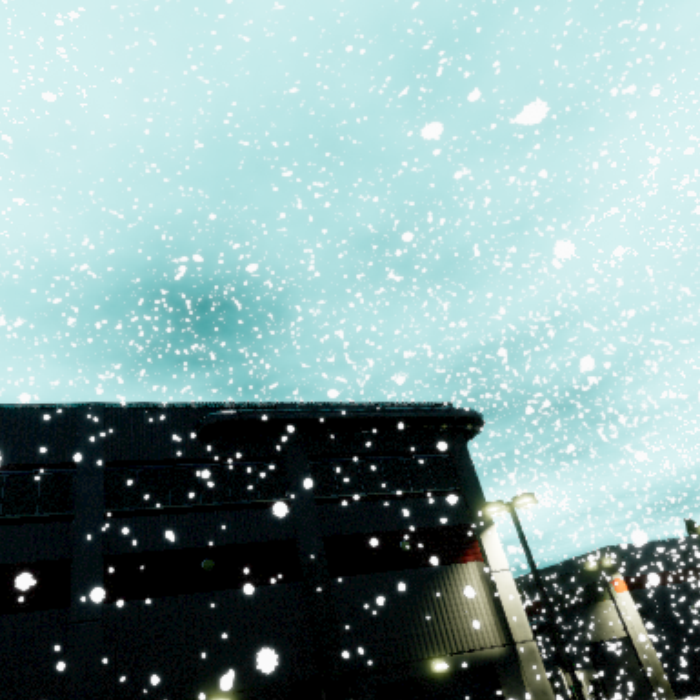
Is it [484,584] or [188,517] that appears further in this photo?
[484,584]

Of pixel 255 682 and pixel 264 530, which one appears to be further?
pixel 264 530

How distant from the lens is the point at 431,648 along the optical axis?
2265 centimetres

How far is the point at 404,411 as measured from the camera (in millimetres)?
26123

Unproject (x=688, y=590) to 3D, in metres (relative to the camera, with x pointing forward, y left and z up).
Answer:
(54.79, -27.82, -20.01)

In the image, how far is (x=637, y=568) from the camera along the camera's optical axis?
5374 cm

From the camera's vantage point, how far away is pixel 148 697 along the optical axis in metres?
18.0

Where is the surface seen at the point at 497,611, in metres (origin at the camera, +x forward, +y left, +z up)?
(24.53, -5.51, -10.19)

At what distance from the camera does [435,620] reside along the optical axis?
2324cm

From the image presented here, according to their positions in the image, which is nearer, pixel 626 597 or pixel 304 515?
pixel 304 515

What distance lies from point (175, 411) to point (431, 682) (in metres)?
13.6

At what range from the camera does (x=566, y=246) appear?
429 centimetres

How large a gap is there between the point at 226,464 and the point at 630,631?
43547 mm

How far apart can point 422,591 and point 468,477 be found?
18.3ft

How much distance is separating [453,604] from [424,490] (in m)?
4.46

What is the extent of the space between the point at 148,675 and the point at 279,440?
9.41m

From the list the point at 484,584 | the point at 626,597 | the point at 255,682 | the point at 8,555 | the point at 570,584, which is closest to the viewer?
the point at 8,555

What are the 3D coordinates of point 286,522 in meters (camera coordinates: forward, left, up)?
(22.68, 2.60, -6.60)

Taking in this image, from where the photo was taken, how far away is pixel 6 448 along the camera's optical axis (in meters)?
19.6

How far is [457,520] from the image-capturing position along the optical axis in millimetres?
25948

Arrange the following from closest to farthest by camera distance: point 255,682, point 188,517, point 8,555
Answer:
1. point 8,555
2. point 255,682
3. point 188,517

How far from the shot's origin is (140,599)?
756 inches

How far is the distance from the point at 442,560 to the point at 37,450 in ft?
53.4
